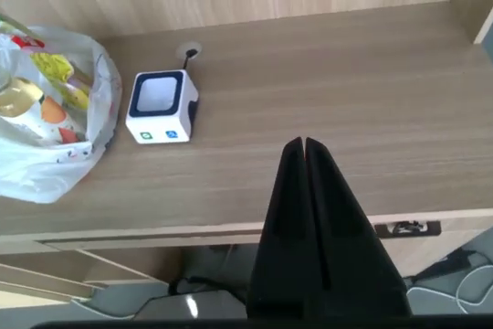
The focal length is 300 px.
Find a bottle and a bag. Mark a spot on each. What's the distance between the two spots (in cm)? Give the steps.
Bottle: at (27, 109), depth ~ 43.0 cm
Bag: at (34, 172), depth ~ 43.6 cm
Difference across the image ~ 9.2 cm
Depth difference = 43.6 - 43.0 = 0.6 cm
Distance = sqrt(difference across the image**2 + depth difference**2) = sqrt(9.2**2 + 0.6**2) = 9.2 cm
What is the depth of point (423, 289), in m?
1.005
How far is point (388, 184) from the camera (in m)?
0.432
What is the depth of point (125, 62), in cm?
62.9
